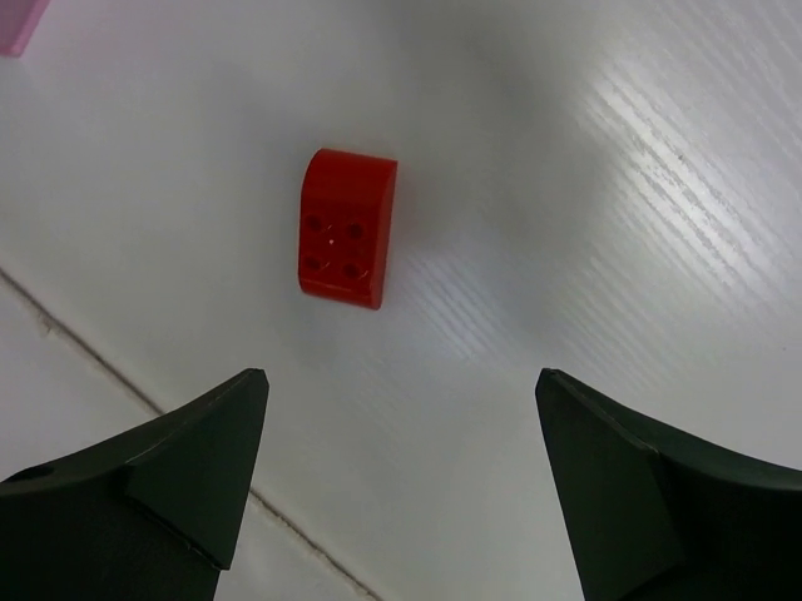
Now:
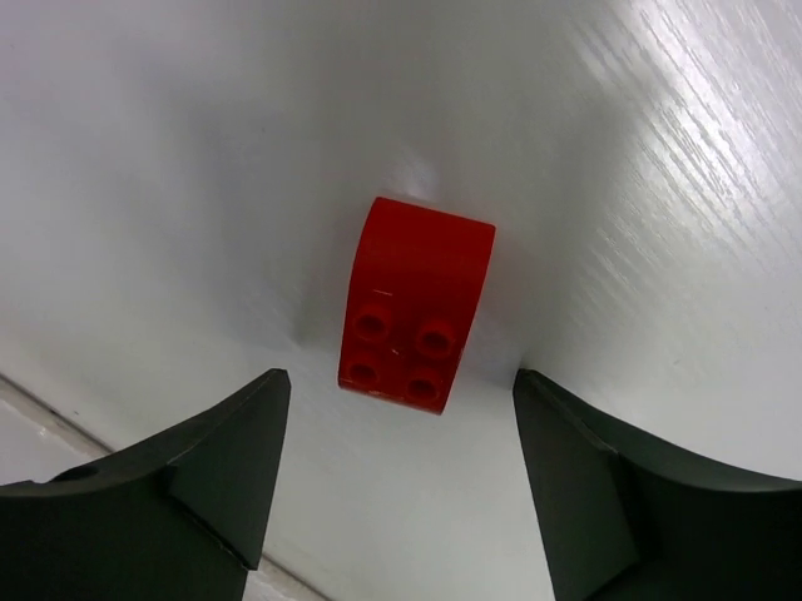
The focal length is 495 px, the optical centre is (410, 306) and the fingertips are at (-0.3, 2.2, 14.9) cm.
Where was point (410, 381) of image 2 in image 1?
[342, 266]
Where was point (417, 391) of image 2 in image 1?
[349, 273]
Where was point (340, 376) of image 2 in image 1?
[300, 276]
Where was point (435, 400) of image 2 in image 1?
[360, 279]
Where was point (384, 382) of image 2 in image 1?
[326, 270]
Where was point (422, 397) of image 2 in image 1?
[352, 277]
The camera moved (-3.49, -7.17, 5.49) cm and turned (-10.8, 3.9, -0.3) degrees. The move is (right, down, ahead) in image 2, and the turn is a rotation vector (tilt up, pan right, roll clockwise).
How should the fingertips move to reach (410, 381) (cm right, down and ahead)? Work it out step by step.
In image 1: (342, 266)
Lens distortion: small
Without the rotation = (342, 266) rotated by (10.8, -3.9, 0.3) degrees = (305, 168)
Disparity in y = 168 - 381 = -213 px
Pixels from centre = 168 - 306 = -138 px
Depth = (focal length * move down - pixels from centre * move ahead) / disparity = (495 * (-7.17) - (-138) * 5.49) / (-213) = (-3549.15 - (-757.62)) / (-213) = -2791.53 / (-213) = 13.1 cm
Right of the camera = (x - centre x) * depth / focal length = (410 - 410) * 13.1 / 495 = 0.0 cm
Down from the camera = (y - centre y) * depth / focal length = (381 - 306) * 13.1 / 495 = 2.0 cm
From the fingertips = (right, down, depth) - fingertips = (0.0, 2.0, 13.1) - (-0.3, 2.2, 14.9) = (0.3, -0.2, -1.8) cm
Would closing now pinch that exact spot? maybe
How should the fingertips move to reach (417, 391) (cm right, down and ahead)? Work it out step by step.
In image 1: (349, 273)
Lens distortion: small
Without the rotation = (349, 273) rotated by (10.8, -3.9, 0.3) degrees = (312, 176)
Disparity in y = 176 - 391 = -215 px
Pixels from centre = 176 - 306 = -130 px
Depth = (focal length * move down - pixels from centre * move ahead) / disparity = (495 * (-7.17) - (-130) * 5.49) / (-215) = (-3549.15 - (-713.7)) / (-215) = -2835.45 / (-215) = 13.2 cm
Right of the camera = (x - centre x) * depth / focal length = (417 - 410) * 13.2 / 495 = 0.2 cm
Down from the camera = (y - centre y) * depth / focal length = (391 - 306) * 13.2 / 495 = 2.3 cm
From the fingertips = (right, down, depth) - fingertips = (0.2, 2.3, 13.2) - (-0.3, 2.2, 14.9) = (0.5, 0.1, -1.7) cm
Would closing now pinch that exact spot? maybe
